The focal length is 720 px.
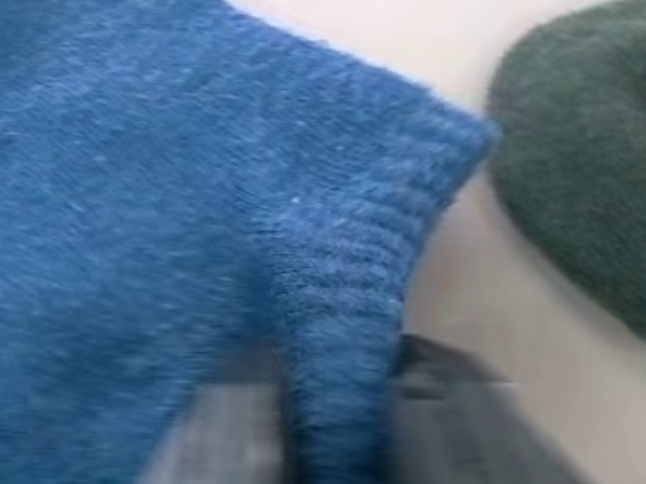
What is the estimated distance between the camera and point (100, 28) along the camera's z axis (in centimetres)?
12.4

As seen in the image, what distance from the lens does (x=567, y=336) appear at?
0.11m

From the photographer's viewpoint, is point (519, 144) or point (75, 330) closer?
point (75, 330)

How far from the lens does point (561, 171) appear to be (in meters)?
0.12

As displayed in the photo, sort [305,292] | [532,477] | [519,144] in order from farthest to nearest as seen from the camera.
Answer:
[519,144]
[305,292]
[532,477]

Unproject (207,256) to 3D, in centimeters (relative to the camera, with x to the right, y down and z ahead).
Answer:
(-1.6, 0.2, 10.1)

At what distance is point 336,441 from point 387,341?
0.58 inches

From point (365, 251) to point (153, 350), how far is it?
0.102ft

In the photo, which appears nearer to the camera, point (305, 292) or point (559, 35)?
point (305, 292)

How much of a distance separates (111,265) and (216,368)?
0.077 ft

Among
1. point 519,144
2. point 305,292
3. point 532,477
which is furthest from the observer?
point 519,144

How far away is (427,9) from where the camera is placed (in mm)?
145

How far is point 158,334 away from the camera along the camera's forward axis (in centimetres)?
9.5

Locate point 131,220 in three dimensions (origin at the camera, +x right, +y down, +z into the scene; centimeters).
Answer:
(-2.8, -0.3, 10.4)

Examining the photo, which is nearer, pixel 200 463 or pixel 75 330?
pixel 200 463

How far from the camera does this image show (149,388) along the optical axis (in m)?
0.09

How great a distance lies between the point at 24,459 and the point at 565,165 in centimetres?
9.4

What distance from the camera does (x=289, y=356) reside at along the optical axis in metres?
0.09

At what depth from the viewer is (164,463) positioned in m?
0.07

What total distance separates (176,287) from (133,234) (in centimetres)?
1.1

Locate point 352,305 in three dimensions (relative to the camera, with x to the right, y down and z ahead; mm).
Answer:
(4, 8, 90)

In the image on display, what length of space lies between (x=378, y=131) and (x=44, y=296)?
0.05m

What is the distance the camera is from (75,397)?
0.293ft
